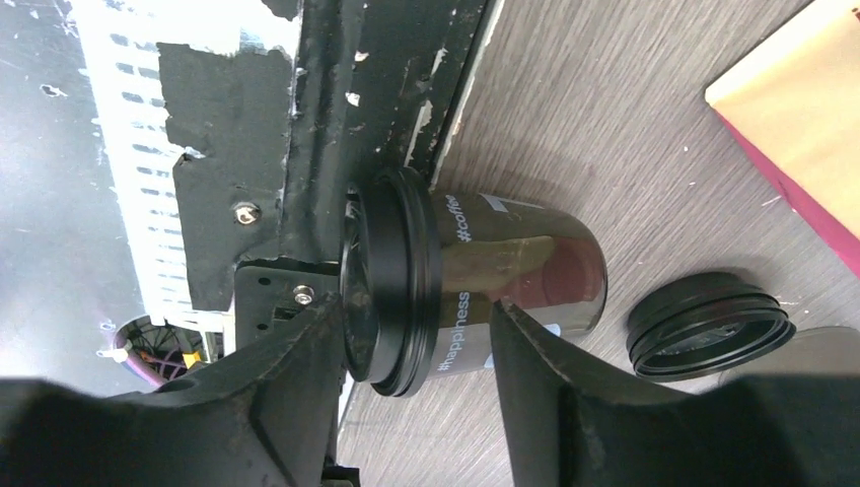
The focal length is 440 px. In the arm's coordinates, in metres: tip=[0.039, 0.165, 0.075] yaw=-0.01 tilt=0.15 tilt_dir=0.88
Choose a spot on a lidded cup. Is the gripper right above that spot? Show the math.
Lidded cup: at (507, 269)
Going straight down, the gripper lands at: (415, 302)
Gap right in the picture ≈ 0.034 m
Gap up in the picture ≈ 0.004 m
Picture right, in the arm's axes = (cos(yaw), sin(yaw)) = (cos(-0.01), sin(-0.01)) = (1.000, -0.010)
Picture up, in the arm's axes = (-sin(yaw), cos(yaw)) = (0.010, 1.000)
Move = gap right × picture right + gap up × picture up = 0.034 × (1.000, -0.010) + 0.004 × (0.010, 1.000) = (0.034, 0.004) m
New position = tip + move = (0.039, 0.165) + (0.034, 0.004) = (0.073, 0.169) m
Distance to move = √(0.034² + 0.004²) = 0.034 m
Lined up (within 0.02 m)? 0.034 ≥ 0.02, so no
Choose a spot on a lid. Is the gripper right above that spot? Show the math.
Lid: at (710, 325)
Going straight down, the gripper lands at: (415, 302)
Gap right in the picture ≈ 0.175 m
Gap up in the picture ≈ -0.090 m
Picture right, in the arm's axes = (cos(yaw), sin(yaw)) = (cos(-0.01), sin(-0.01)) = (1.000, -0.010)
Picture up, in the arm's axes = (-sin(yaw), cos(yaw)) = (0.010, 1.000)
Move = gap right × picture right + gap up × picture up = 0.175 × (1.000, -0.010) + (-0.090) × (0.010, 1.000) = (0.174, -0.092) m
New position = tip + move = (0.039, 0.165) + (0.174, -0.092) = (0.213, 0.073) m
Distance to move = √(0.174² + (-0.092)²) = 0.197 m
Lined up (within 0.02 m)? 0.197 ≥ 0.02, so no
